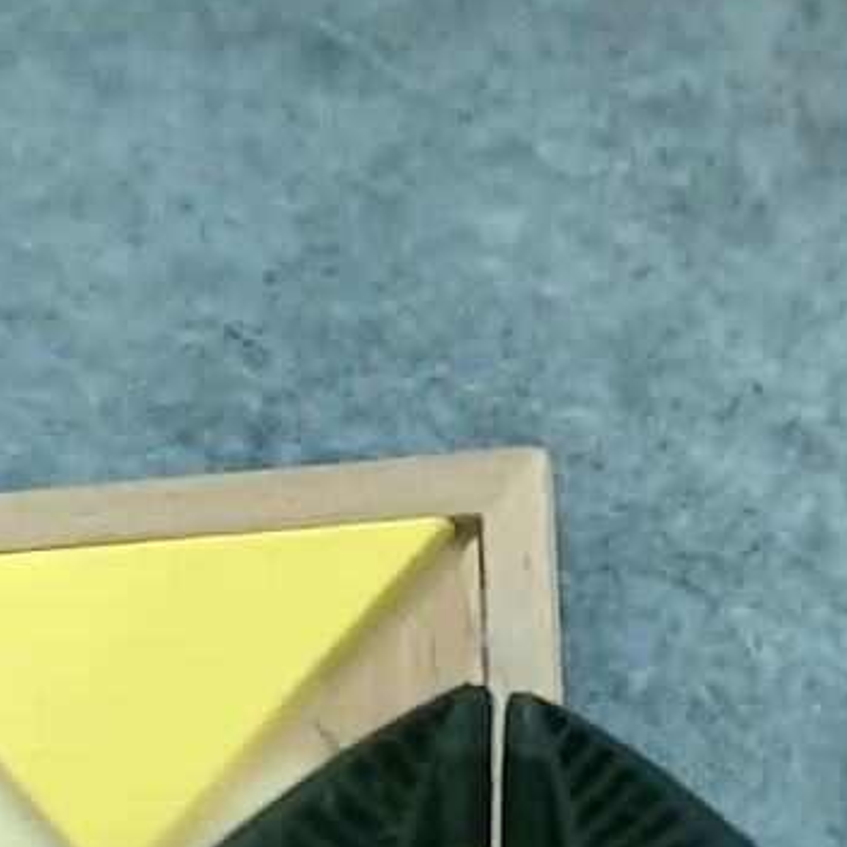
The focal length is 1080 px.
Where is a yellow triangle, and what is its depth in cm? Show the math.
Location: (116, 674)
Edges: (144, 542), (168, 841)
Apparent span = √((168 - 144)² + (841 - 542)²) = 300 px
Physical span ≈ 4.3 cm
Distance from the camera = focal length · physical span / apparent span = 1080 · 4.3 / 300 = 15.5 cm
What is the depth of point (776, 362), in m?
0.161
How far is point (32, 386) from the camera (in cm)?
17.9
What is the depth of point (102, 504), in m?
0.164
